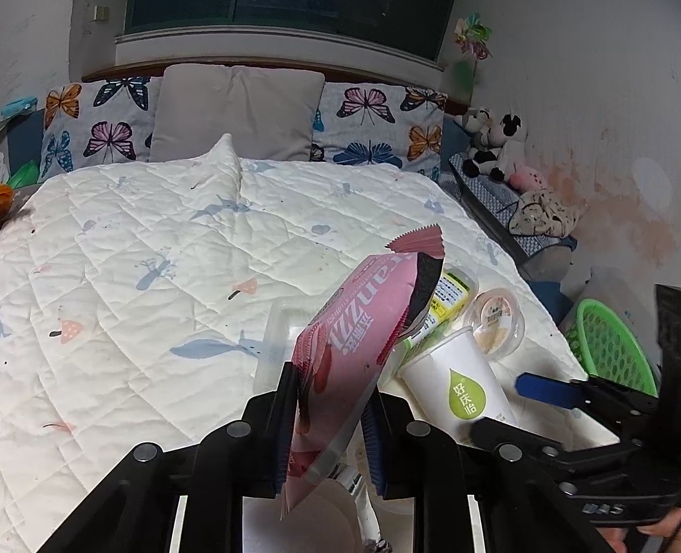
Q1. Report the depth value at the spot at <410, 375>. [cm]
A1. Looks like 19.0 cm.

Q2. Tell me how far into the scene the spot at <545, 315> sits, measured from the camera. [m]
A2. That's 0.343 m.

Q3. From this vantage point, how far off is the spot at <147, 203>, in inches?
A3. Approximately 13.5 in.

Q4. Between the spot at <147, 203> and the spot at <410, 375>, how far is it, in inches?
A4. 14.6 in

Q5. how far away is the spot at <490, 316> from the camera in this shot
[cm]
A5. Somewhere near 26.5 cm.

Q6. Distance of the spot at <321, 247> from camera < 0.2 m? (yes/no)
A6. no

